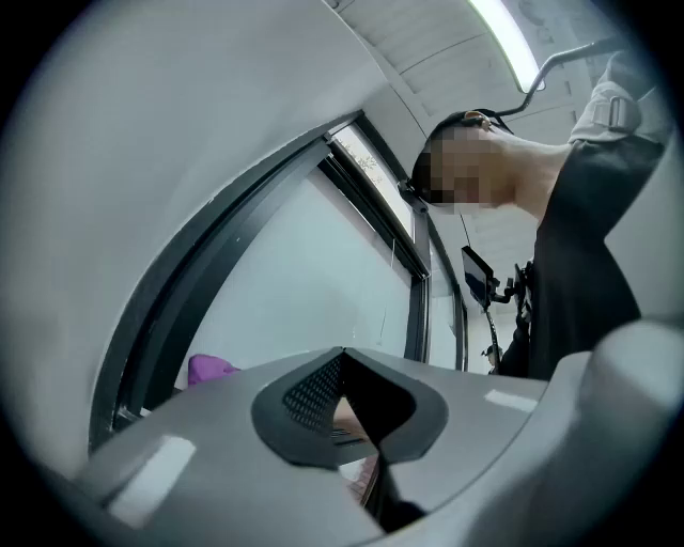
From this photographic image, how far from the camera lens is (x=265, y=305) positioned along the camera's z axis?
313mm

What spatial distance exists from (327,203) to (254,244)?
283 millimetres

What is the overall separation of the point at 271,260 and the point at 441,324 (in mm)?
1659

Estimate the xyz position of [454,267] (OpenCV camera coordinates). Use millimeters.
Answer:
(1595, -75, 2032)

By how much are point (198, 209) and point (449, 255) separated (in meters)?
2.331

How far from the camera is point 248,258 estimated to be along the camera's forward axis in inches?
12.01

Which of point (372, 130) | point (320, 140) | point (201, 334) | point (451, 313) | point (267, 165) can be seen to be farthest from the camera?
point (451, 313)

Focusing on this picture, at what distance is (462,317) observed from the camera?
2186mm

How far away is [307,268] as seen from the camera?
40.8cm

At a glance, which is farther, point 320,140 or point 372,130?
point 372,130

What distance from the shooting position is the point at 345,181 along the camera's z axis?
1.642 feet

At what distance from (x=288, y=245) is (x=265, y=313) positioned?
0.554ft

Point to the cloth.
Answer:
[207, 370]

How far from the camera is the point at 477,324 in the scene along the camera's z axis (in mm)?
2761

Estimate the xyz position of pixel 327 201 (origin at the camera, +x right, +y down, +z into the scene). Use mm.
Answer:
(-50, -236, 504)

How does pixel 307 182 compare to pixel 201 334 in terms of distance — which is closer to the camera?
pixel 201 334

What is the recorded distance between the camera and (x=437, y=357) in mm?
1186

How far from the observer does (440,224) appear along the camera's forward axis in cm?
152.9
